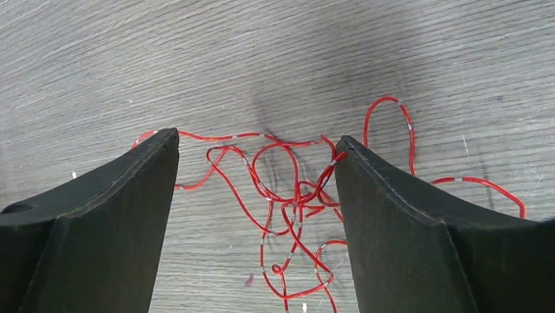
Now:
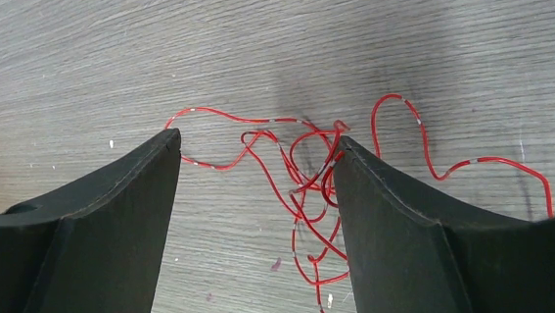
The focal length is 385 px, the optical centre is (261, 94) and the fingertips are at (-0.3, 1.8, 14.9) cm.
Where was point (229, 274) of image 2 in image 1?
[204, 295]
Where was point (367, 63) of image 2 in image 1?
[316, 74]
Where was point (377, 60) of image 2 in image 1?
[325, 70]
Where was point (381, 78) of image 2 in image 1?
[330, 88]
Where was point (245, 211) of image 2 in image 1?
[214, 230]
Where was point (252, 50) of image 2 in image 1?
[205, 70]
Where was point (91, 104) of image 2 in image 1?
[50, 137]
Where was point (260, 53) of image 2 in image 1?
[213, 72]
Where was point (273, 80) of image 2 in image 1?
[228, 98]
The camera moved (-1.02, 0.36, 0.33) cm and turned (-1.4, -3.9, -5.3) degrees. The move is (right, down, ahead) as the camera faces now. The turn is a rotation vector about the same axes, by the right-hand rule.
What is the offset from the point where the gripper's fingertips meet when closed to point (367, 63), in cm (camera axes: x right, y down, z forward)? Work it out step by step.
In image 1: (316, 74)
Lens distortion: small
With the camera's turn undone = (316, 74) rotated by (1.4, 3.9, 5.3) degrees = (345, 71)
Disparity in x = 345 - 367 = -22 px
Pixels from centre = 345 - 261 = 84 px
Depth = (focal length * move right - pixels from centre * move ahead) / disparity = (385 * (-1.02) - 84 * 0.33) / (-22) = (-392.7 - 27.72) / (-22) = -420.42 / (-22) = 19.1 cm
Right of the camera = (x - centre x) * depth / focal length = (367 - 261) * 19.1 / 385 = 5.3 cm
Down from the camera = (y - centre y) * depth / focal length = (63 - 94) * 19.1 / 385 = -1.5 cm
From the fingertips = (right, down, depth) - fingertips = (5.3, -1.5, 19.1) - (-0.3, 1.8, 14.9) = (5.6, -3.3, 4.2) cm
If I closed now, would that point be between the fingertips? no
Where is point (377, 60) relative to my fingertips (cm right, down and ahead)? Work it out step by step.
In image 1: (325, 70)
Lens distortion: small
With the camera's turn undone = (325, 70) rotated by (1.4, 3.9, 5.3) degrees = (355, 67)
Disparity in x = 355 - 377 = -22 px
Pixels from centre = 355 - 261 = 94 px
Depth = (focal length * move right - pixels from centre * move ahead) / disparity = (385 * (-1.02) - 94 * 0.33) / (-22) = (-392.7 - 31.02) / (-22) = -423.72 / (-22) = 19.3 cm
Right of the camera = (x - centre x) * depth / focal length = (377 - 261) * 19.3 / 385 = 5.8 cm
Down from the camera = (y - centre y) * depth / focal length = (60 - 94) * 19.3 / 385 = -1.7 cm
From the fingertips = (right, down, depth) - fingertips = (5.8, -1.7, 19.3) - (-0.3, 1.8, 14.9) = (6.1, -3.5, 4.4) cm
If I closed now, would that point be between the fingertips? no
